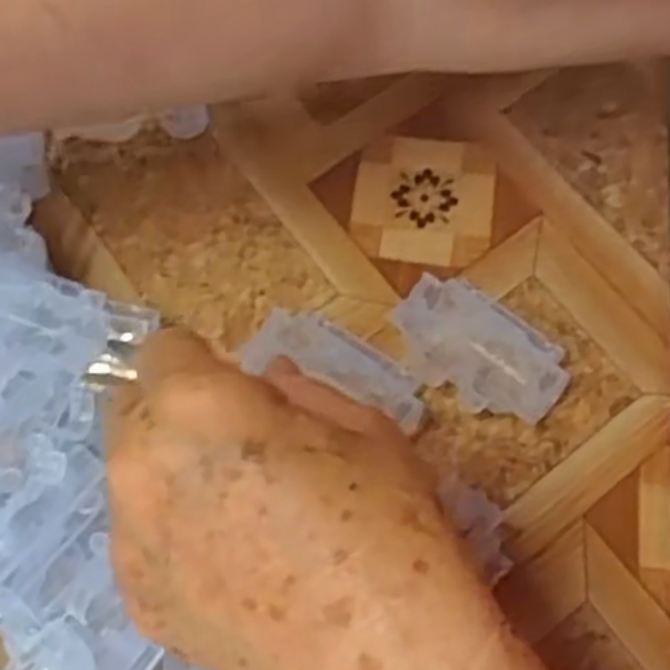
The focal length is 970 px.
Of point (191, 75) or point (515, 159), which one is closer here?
point (191, 75)

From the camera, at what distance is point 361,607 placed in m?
0.216

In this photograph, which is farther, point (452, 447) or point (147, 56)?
point (452, 447)

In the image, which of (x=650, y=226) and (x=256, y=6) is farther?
(x=650, y=226)

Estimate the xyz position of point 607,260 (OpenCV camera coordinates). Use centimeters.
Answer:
(11.0, -3.0, 39.3)

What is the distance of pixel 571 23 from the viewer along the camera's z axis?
12.37 inches

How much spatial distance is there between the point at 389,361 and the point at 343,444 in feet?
0.443

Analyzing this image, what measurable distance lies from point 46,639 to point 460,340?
0.600 ft

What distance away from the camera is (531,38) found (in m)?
0.330

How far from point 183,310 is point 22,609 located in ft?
0.447

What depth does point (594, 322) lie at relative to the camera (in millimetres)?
378

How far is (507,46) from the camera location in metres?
0.337

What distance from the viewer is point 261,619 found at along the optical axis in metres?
0.225

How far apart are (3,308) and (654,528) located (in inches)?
9.46

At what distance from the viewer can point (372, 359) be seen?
1.201 ft

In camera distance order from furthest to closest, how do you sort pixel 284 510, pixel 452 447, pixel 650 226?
pixel 650 226 > pixel 452 447 > pixel 284 510

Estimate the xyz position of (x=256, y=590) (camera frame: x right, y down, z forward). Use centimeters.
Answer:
(-1.9, 6.0, 22.5)

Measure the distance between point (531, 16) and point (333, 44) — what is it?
0.208 ft

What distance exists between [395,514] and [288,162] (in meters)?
0.237

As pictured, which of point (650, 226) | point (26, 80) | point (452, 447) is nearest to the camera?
point (26, 80)

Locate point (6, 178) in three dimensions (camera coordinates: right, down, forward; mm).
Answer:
(-130, -60, 408)

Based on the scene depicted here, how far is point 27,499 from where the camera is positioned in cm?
31.2

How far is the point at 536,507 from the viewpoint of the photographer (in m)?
0.339
